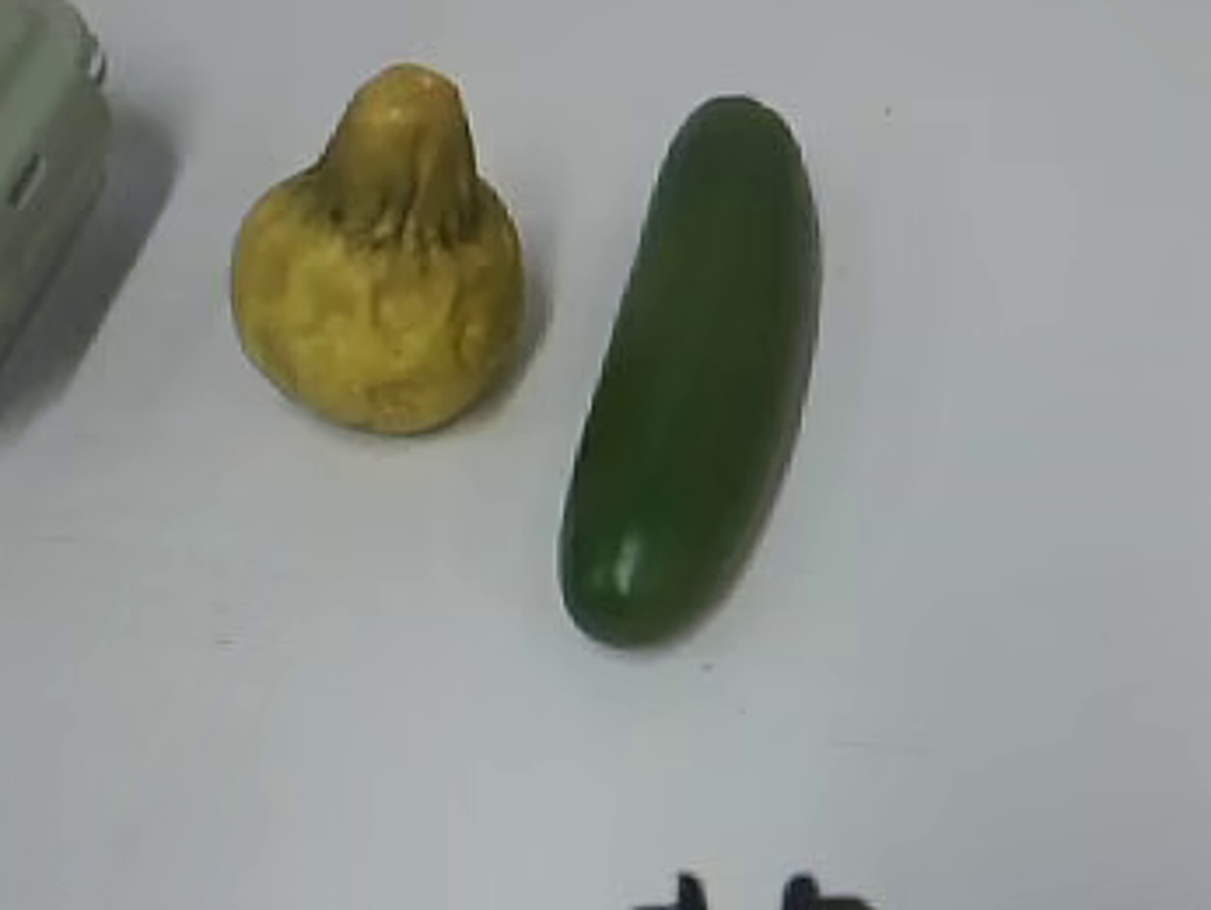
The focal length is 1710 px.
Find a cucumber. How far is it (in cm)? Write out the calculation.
Location: (694, 407)
Edge pixels: (606, 350), (798, 407)
Span in pixels = sqrt((798 - 606)^2 + (407 - 350)^2) = 200 px
Actual span ≈ 4.9 cm
Distance = focal length * actual span / span in pixels = 1710 * 4.9 / 200 = 41.9 cm
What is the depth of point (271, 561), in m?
0.424
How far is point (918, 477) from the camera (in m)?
0.436
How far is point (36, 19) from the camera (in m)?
0.454
